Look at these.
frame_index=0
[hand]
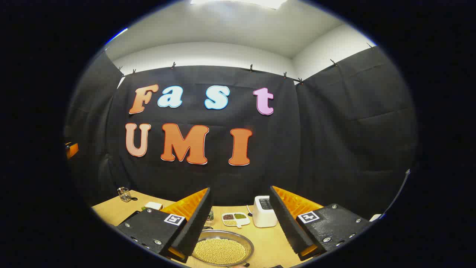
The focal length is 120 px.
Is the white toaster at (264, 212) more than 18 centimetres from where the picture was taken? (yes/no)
yes

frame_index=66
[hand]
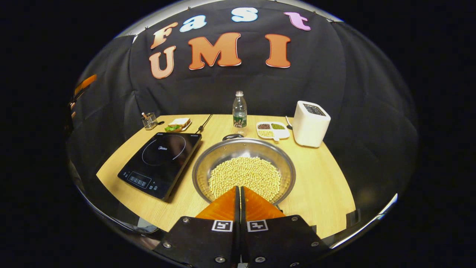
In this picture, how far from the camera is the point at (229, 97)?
74.7 centimetres

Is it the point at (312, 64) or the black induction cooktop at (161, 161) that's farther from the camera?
the point at (312, 64)

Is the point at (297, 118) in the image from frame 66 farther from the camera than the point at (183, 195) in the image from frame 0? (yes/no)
no

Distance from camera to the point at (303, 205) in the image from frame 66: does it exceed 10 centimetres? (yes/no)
yes

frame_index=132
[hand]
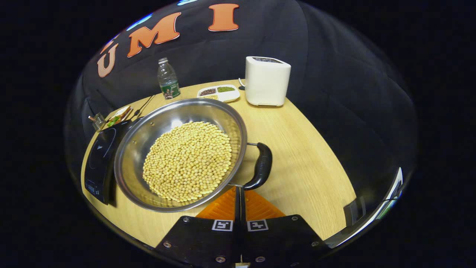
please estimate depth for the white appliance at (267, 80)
28.1 centimetres

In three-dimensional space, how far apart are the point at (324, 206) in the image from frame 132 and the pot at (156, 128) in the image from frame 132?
40.6 centimetres

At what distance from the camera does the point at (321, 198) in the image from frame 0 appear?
59.0 centimetres

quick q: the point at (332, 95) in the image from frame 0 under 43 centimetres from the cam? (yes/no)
no

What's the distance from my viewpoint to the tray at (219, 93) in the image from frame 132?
41.2 centimetres

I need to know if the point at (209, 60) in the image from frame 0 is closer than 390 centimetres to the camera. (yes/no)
yes

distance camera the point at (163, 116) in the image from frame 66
81.7 centimetres

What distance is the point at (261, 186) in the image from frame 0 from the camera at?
86.3 centimetres

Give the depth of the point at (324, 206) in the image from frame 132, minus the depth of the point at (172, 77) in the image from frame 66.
-54.2 centimetres

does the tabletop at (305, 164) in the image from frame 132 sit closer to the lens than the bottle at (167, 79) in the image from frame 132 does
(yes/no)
yes

